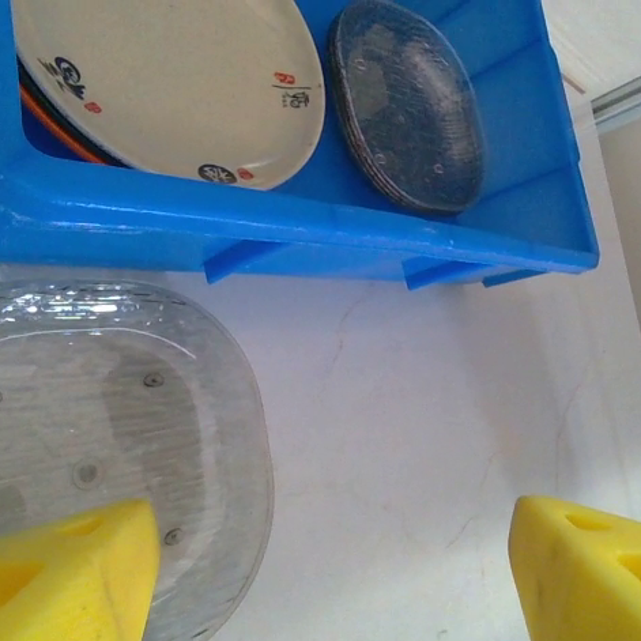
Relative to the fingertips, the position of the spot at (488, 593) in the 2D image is lower.
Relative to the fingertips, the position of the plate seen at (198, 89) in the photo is higher.
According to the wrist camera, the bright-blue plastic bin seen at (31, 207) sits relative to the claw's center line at 1.7 inches up.
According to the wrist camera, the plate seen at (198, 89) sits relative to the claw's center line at 2.5 inches up.
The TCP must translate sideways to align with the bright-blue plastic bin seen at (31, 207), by 2.7 inches left.
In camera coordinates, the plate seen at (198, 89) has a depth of 9.8 inches.
